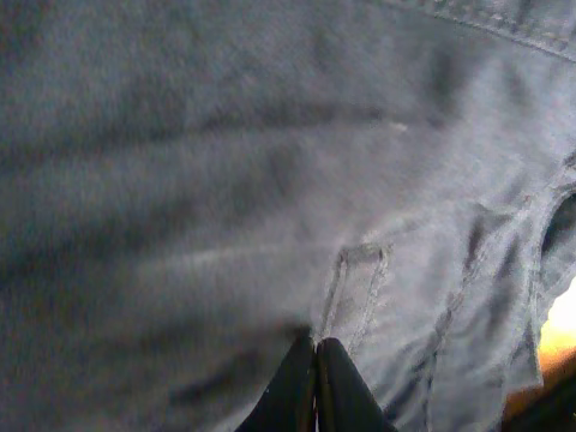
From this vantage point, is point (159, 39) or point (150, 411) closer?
point (159, 39)

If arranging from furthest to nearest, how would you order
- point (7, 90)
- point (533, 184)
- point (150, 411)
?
point (533, 184) → point (150, 411) → point (7, 90)

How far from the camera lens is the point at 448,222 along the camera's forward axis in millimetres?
155

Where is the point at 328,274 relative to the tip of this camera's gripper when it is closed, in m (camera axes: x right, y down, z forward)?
(0.009, -0.013, 0.052)

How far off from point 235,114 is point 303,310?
2.94 inches

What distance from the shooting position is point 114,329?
0.425ft

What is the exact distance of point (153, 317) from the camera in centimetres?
13.2

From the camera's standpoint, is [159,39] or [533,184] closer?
[159,39]

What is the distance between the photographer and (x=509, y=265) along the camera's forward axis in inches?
6.64

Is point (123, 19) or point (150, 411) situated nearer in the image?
point (123, 19)

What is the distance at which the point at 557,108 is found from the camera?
151mm

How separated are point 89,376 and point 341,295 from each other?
90 millimetres

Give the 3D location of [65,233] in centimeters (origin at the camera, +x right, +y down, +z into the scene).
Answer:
(-6.5, 0.5, 11.9)

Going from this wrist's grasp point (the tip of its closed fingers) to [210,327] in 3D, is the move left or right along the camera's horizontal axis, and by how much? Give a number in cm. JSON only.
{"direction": "left", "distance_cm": 3.3}

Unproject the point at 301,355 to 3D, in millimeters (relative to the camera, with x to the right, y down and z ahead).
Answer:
(3, 29, 80)

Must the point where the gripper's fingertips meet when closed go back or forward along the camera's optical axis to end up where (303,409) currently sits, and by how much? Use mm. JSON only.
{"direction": "back", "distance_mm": 33}

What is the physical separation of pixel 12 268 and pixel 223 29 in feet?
0.31

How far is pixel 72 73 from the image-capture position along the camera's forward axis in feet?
0.36

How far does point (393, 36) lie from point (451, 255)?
90 millimetres

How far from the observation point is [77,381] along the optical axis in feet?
0.43

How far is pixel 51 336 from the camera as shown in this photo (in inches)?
4.91

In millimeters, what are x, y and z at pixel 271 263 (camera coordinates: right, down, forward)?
(-5, 17, 138)

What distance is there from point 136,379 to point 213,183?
0.07 metres

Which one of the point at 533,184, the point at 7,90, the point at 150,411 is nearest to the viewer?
the point at 7,90

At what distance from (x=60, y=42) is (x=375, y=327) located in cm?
14.3

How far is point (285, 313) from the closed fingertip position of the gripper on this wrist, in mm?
51

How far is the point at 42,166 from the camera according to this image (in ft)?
0.37
